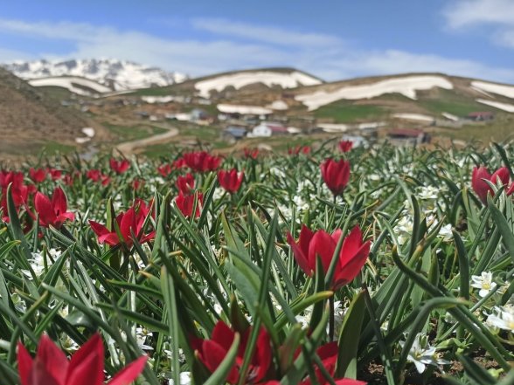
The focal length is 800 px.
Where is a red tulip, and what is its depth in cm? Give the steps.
Position in the image: (72, 379)
Endpoints: (20, 377), (134, 381)
Apparent size = √((134 - 20)² + (381 - 377)²) = 114 px
True size ≈ 6.4 cm
Depth = focal length × true size / apparent size = 800 × 6.4 / 114 = 44.9 cm
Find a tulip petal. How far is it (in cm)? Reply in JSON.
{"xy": [85, 381], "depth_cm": 44.7}
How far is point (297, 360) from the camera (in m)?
0.452
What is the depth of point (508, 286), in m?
0.470
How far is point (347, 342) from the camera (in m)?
0.457
